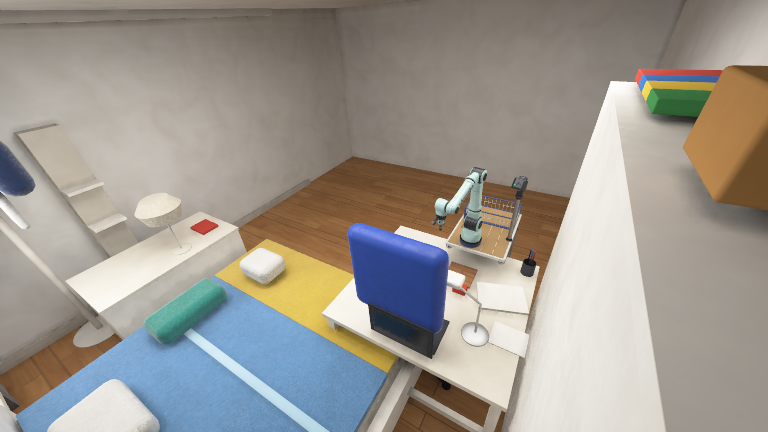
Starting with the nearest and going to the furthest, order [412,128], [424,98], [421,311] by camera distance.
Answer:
[421,311] < [424,98] < [412,128]

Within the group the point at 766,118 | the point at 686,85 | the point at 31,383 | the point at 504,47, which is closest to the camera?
the point at 766,118

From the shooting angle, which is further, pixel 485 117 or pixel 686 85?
pixel 485 117

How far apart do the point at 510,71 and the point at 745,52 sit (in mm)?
2825

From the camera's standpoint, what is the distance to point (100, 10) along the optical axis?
2.612 m

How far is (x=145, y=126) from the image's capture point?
319.9cm

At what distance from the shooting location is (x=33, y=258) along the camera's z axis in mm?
2498

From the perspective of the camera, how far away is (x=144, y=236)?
3452 millimetres

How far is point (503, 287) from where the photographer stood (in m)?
2.238

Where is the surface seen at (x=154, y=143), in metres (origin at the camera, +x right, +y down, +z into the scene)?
(-2.583, -0.816, 3.309)

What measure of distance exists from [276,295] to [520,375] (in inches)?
76.76

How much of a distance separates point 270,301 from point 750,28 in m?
3.632

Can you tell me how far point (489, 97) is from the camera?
4.537 m

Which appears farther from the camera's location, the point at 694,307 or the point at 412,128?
the point at 412,128

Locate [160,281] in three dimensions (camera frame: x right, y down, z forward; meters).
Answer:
(-2.008, 0.589, 2.642)

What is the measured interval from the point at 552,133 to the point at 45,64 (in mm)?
5673

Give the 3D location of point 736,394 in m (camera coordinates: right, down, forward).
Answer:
(0.357, 0.181, 0.298)

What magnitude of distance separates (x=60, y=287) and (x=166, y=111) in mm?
2009

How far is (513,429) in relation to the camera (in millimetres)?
1427

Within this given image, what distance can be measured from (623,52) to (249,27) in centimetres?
470.5

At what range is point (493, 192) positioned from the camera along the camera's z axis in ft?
16.213

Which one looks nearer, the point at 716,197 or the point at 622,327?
the point at 622,327

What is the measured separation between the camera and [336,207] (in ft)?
15.784
